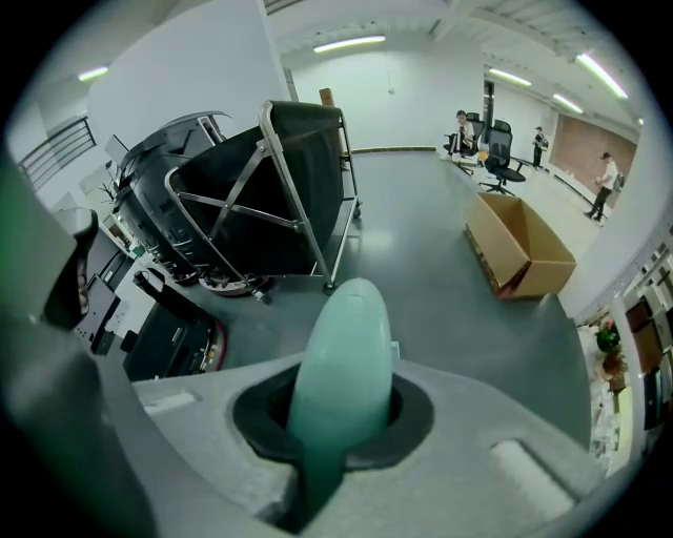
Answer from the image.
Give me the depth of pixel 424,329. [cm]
62.9

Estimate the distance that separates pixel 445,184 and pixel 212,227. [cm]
214.4

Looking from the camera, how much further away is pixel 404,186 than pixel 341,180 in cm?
68.0

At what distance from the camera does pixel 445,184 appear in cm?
149.2

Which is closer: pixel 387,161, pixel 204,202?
pixel 204,202

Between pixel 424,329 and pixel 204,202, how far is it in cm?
98.2

